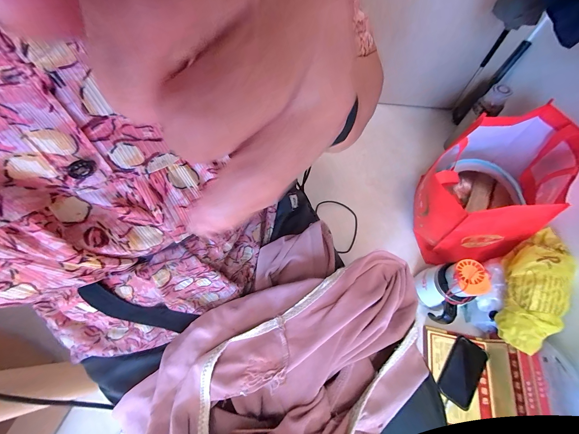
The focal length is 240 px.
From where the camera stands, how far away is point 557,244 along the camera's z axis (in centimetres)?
47.8

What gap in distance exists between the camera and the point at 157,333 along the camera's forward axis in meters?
0.265

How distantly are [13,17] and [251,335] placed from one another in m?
0.232

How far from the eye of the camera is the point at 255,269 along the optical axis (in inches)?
11.30

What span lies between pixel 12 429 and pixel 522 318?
40.78 inches

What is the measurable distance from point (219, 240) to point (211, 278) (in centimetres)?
3.9

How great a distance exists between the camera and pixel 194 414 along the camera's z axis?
8.51 inches

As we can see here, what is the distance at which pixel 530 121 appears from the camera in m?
0.570

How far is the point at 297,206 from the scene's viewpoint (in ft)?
1.125

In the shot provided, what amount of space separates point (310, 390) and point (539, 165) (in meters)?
0.726

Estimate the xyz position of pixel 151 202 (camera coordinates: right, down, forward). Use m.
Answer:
(-0.089, -0.009, 0.158)

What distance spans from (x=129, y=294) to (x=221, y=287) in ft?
0.267

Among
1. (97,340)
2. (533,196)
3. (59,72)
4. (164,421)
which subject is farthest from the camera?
(533,196)

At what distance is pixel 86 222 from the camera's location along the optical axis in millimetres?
151

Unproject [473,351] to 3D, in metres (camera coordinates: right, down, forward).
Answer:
(0.429, 0.315, 0.568)

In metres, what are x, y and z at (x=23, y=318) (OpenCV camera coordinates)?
(-0.744, 0.284, 0.679)

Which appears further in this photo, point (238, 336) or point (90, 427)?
point (90, 427)

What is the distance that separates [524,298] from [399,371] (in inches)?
16.54

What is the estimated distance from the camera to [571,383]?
40.9cm

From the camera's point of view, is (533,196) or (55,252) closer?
(55,252)

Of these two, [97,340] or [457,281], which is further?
[457,281]

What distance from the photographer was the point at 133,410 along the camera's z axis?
24.1cm

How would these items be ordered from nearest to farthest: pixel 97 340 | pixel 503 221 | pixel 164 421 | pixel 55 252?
pixel 55 252, pixel 164 421, pixel 97 340, pixel 503 221
